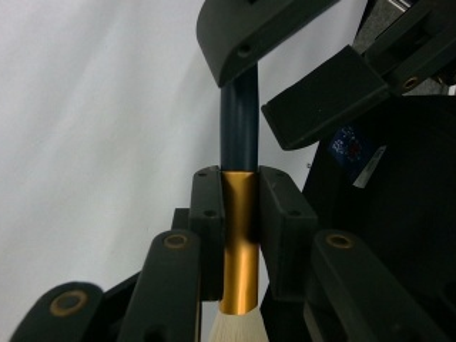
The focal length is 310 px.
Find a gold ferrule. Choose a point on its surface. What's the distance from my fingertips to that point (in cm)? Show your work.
Where the fingertips would meet: at (239, 191), depth ≈ 11.4 cm
Gold ferrule: at (240, 181), depth ≈ 8.9 cm
Ahead = object depth - fingertip depth = 8.9 - 11.4 = -2.5 cm
Right of the fingertips ≈ -0.2 cm
Down from the fingertips ≈ -0.4 cm
Straight-line distance = √(ahead² + right² + down²) = √((-2.5)² + (-0.2)² + (-0.4)²) = 2.5 cm
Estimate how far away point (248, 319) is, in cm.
9.4
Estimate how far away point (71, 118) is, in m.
0.153
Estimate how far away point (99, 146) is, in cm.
15.6
